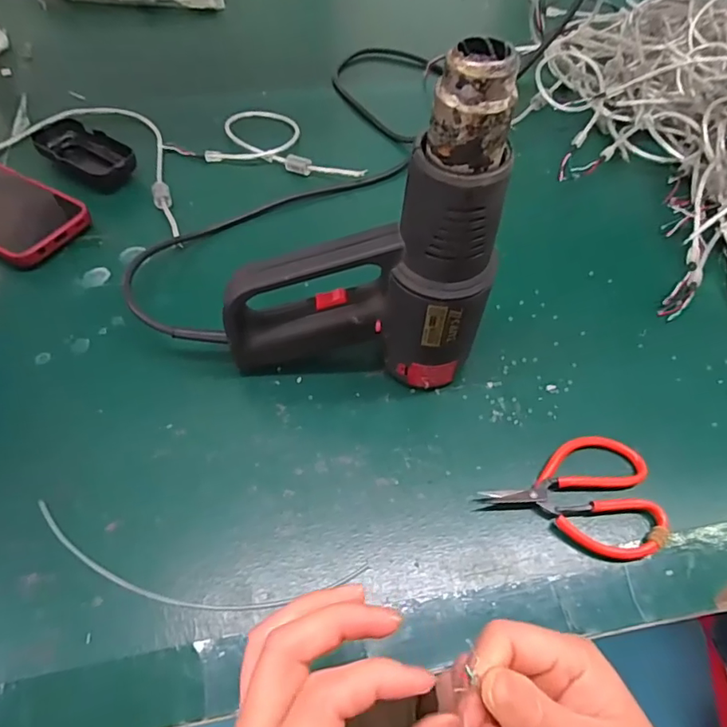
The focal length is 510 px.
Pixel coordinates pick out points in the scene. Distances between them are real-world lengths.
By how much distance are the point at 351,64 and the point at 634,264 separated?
16.88 inches

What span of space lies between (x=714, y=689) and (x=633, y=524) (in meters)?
0.765

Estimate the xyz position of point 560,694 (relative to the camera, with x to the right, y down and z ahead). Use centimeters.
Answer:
(8.0, 13.4, 20.6)

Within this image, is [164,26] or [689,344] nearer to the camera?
[689,344]

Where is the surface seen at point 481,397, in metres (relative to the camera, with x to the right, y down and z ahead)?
(0.091, 0.026, 0.392)

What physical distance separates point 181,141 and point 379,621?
0.537 m

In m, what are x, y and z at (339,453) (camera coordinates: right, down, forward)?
(-0.017, 0.064, 0.363)

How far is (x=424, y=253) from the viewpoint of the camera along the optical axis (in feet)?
0.968

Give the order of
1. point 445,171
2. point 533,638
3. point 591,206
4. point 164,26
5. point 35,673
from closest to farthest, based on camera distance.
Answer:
point 533,638, point 445,171, point 35,673, point 591,206, point 164,26

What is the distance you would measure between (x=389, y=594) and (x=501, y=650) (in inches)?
4.51

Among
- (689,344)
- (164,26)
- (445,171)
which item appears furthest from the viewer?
(164,26)

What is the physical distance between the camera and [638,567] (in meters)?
0.324

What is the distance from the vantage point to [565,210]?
509 millimetres

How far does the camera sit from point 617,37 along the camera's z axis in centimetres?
60.9

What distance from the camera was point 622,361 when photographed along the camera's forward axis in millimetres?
415

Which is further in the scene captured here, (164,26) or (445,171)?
(164,26)

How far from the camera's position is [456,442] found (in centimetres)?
36.9

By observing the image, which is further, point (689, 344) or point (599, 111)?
point (599, 111)

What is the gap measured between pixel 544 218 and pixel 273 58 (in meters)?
0.424

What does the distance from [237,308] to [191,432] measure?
9.9 centimetres

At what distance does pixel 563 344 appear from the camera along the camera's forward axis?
1.384ft

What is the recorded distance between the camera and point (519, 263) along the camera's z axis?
467mm

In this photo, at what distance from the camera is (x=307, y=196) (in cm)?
50.6
